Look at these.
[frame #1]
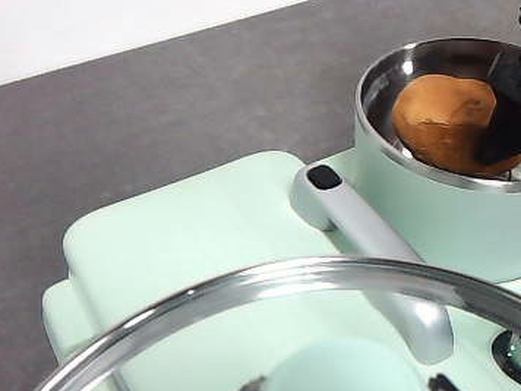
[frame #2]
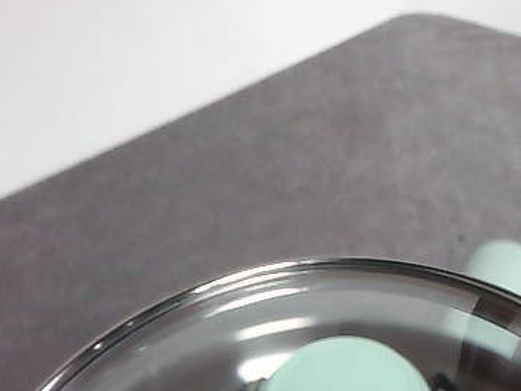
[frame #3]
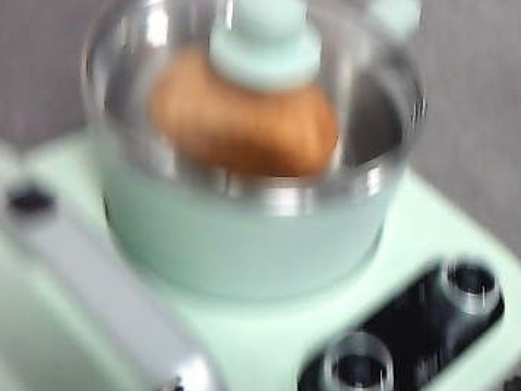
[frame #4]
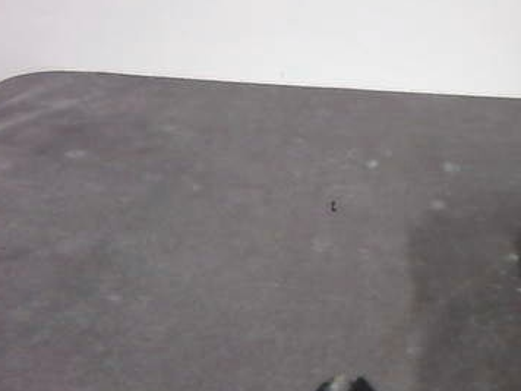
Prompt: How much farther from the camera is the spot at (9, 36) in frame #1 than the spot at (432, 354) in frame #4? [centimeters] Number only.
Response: 36.0

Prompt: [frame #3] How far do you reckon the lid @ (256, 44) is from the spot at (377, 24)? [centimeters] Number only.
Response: 9.1

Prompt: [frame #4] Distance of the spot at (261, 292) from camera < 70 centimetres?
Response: Yes.

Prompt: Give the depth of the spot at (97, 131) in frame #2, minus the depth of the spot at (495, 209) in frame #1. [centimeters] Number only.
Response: 19.6

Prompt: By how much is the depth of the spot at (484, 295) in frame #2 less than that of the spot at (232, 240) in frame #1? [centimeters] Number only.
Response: 23.2

